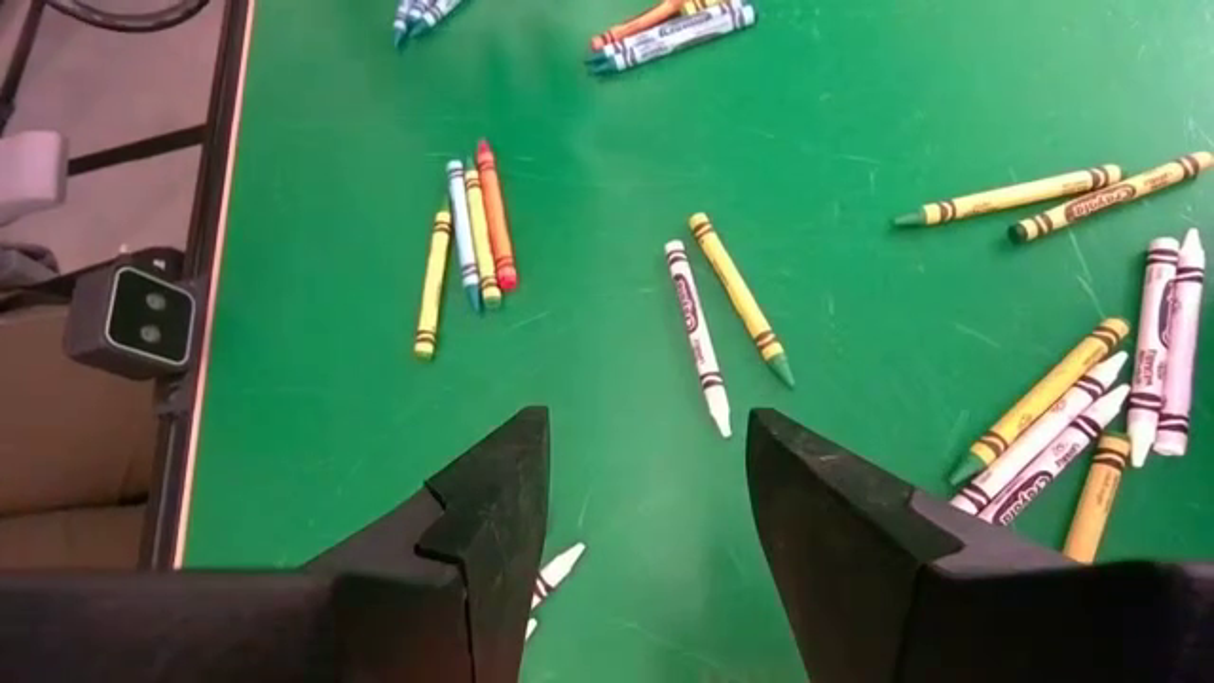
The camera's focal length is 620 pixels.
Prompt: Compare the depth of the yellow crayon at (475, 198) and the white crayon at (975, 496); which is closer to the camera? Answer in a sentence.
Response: The white crayon sits closer.

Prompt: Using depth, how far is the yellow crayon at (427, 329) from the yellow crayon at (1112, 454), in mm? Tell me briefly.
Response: 280 millimeters

